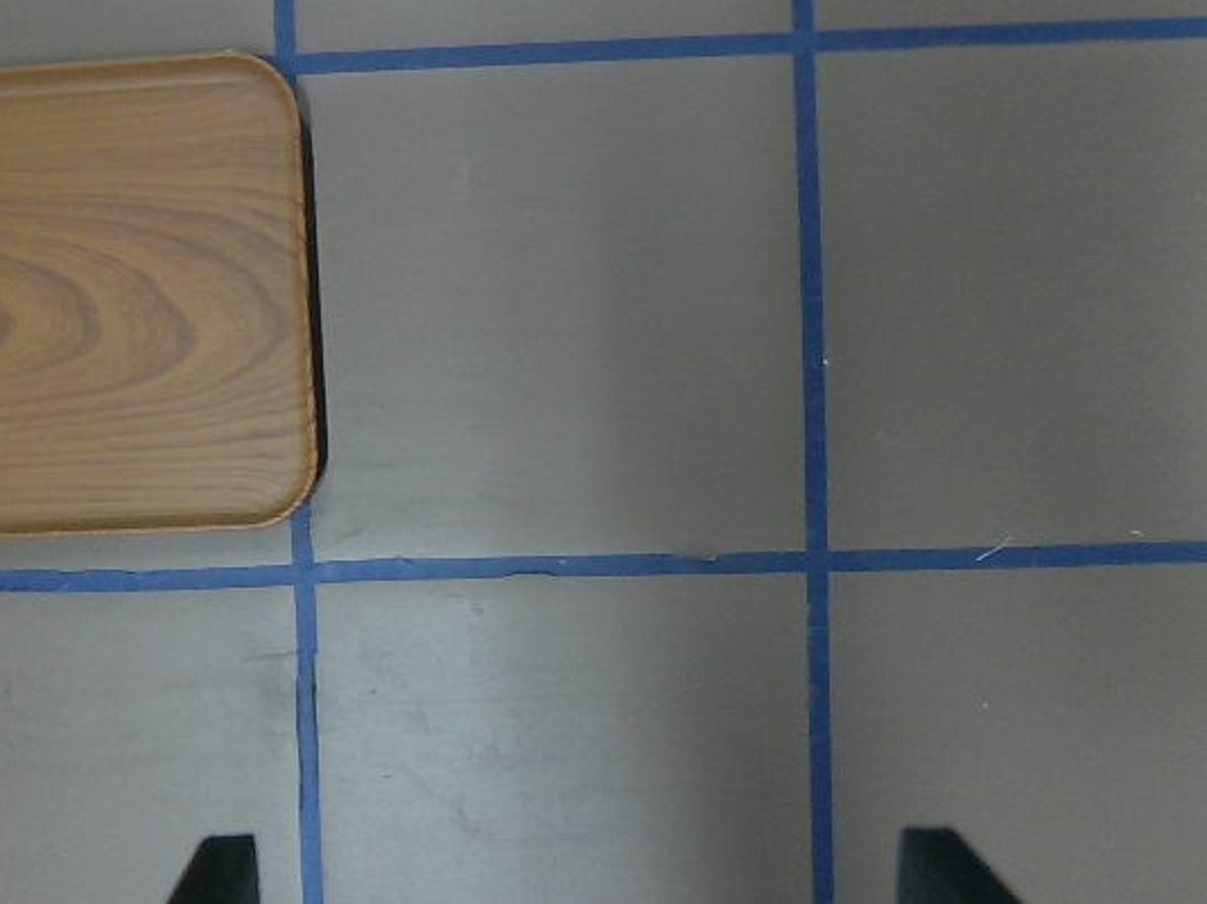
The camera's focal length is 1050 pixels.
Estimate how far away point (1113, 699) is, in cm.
48.3
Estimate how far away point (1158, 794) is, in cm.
48.3
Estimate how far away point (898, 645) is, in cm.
48.7
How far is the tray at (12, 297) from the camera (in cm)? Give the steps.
Physical size ~ 22.1 cm
Edge pixels: (23, 68), (43, 533)
Size in the image = sqrt((43 - 23)**2 + (533 - 68)**2) = 465 px
Distance = focal length * physical size / size in the image = 1050 * 22.1 / 465 = 49.9 cm
